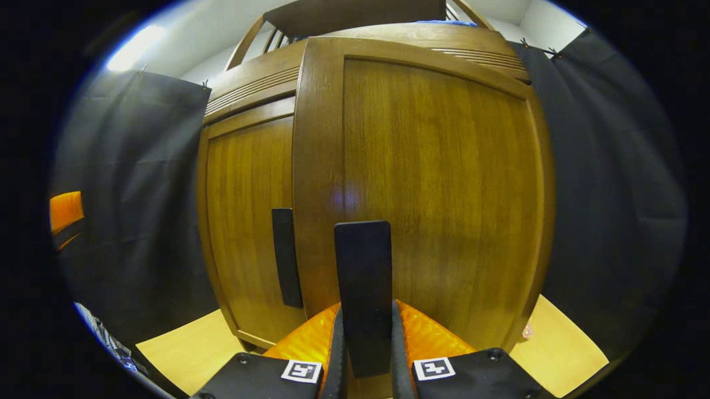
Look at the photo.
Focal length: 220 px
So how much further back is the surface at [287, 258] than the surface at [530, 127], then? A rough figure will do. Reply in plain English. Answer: Behind the surface at [530, 127], at a greater camera distance, sits the surface at [287, 258], by 82 mm.
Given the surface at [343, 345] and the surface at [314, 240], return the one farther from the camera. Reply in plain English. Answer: Between the surface at [314, 240] and the surface at [343, 345], the one that lies farther from the camera is the surface at [314, 240].
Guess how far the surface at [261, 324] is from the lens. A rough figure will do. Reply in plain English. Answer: The surface at [261, 324] has a depth from the camera of 316 mm.
